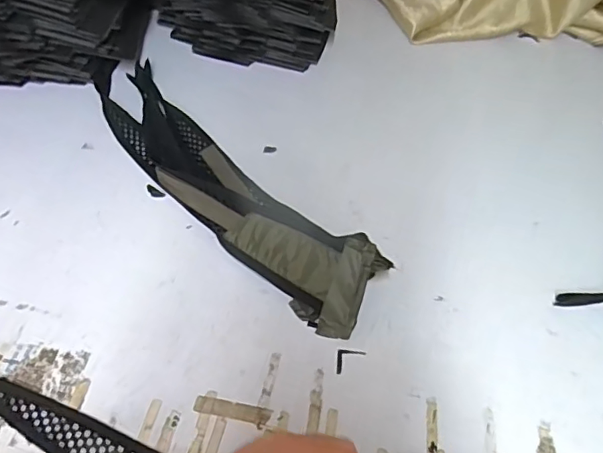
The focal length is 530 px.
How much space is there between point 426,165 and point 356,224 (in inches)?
5.42

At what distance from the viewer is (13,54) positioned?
67.9 centimetres

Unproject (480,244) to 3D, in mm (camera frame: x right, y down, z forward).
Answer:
(201, 20, 593)

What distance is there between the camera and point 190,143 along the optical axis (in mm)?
650

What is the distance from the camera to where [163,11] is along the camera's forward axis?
776 millimetres

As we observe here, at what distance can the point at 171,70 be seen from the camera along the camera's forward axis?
2.442ft

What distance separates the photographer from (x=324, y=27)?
75.9 cm

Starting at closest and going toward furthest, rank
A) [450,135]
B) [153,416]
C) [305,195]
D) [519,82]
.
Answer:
1. [153,416]
2. [305,195]
3. [450,135]
4. [519,82]

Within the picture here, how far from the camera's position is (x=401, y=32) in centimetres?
81.8

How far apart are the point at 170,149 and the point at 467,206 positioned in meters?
0.366

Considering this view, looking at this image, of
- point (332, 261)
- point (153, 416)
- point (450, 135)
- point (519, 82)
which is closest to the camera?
point (153, 416)

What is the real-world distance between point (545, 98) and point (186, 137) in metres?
0.517

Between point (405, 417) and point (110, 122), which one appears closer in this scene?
point (405, 417)

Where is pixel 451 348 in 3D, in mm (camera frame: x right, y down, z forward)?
(148, 120, 521)

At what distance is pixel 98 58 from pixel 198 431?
518 millimetres

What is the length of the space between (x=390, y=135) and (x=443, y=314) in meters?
0.268

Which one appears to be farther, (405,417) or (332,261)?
(332,261)

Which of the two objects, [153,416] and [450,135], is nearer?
[153,416]

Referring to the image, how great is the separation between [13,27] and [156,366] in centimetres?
45.8

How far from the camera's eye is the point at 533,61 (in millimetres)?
816

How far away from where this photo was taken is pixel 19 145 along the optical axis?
2.194 ft

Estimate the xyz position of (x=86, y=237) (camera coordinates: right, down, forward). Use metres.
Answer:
(-0.239, 0.012, 0.591)

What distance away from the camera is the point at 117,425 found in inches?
18.19
